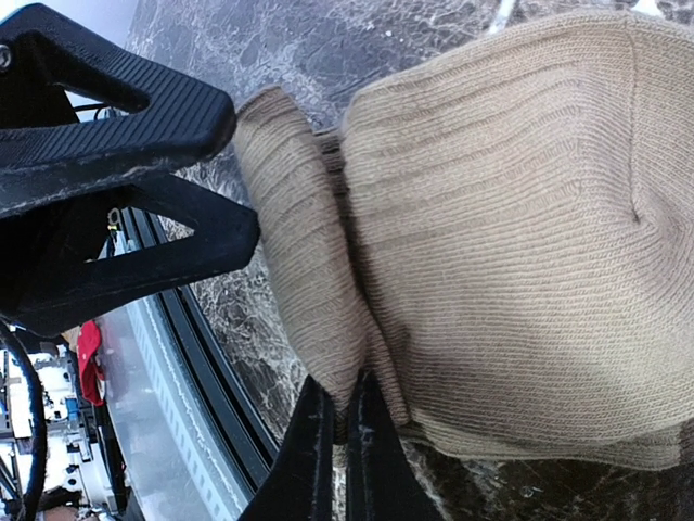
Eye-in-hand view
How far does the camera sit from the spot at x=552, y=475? Maybe 6.2 cm.
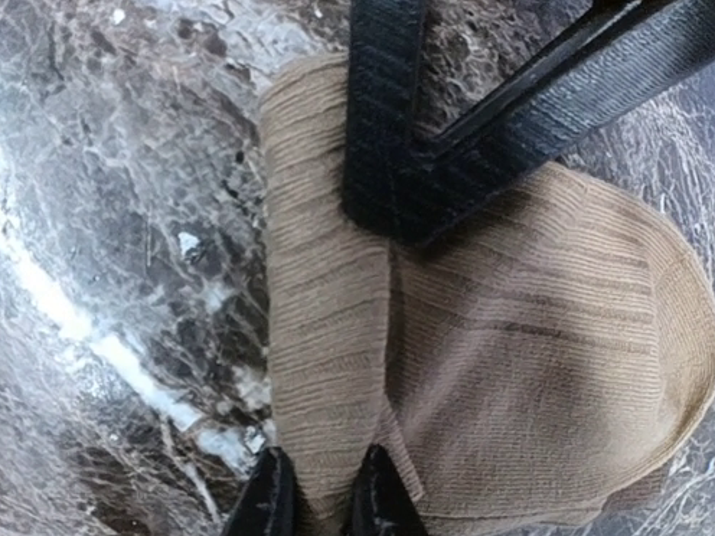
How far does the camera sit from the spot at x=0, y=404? Maybe 7.6 cm.
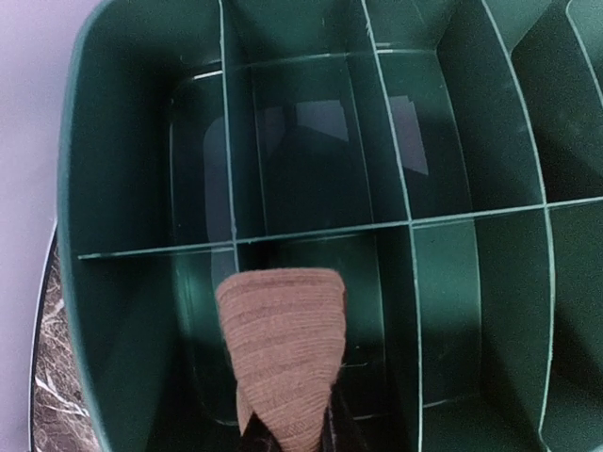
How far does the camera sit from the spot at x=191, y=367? Maybe 16.9 cm.
